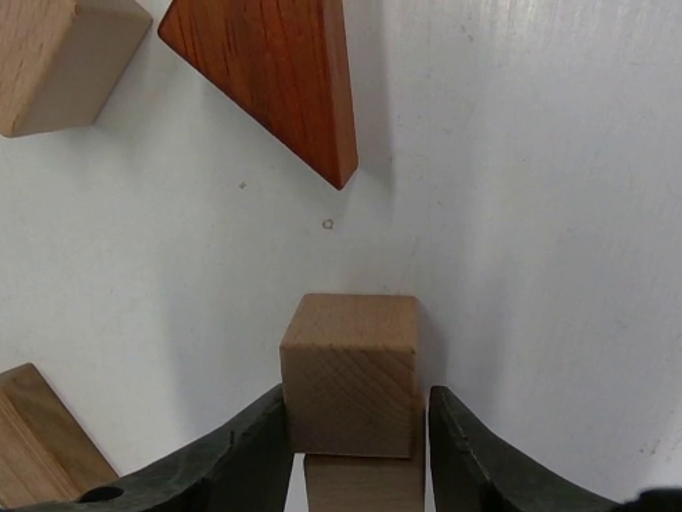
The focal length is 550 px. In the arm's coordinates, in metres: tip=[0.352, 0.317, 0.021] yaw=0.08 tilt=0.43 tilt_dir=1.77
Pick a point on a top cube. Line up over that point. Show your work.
Top cube: pixel (352, 374)
Spot straight below the gripper: (360, 396)
Gap right in the image ≈ 0.001 m
Gap up in the image ≈ 0.021 m
Image right, in the arm's axes = (cos(yaw), sin(yaw)) = (cos(0.08), sin(0.08)) = (0.997, 0.080)
Image up, in the arm's axes = (-sin(yaw), cos(yaw)) = (-0.080, 0.997)
Move = gap right * image right + gap up * image up = 0.001 * (0.997, 0.080) + 0.021 * (-0.080, 0.997) = (-0.001, 0.021) m
Goal = tip + move = (0.352, 0.317) + (-0.001, 0.021) = (0.351, 0.338) m
Distance to move = sqrt((-0.001)^2 + 0.021^2) = 0.021 m
Already lined up (within 0.02 m)? 0.021 >= 0.02, so no
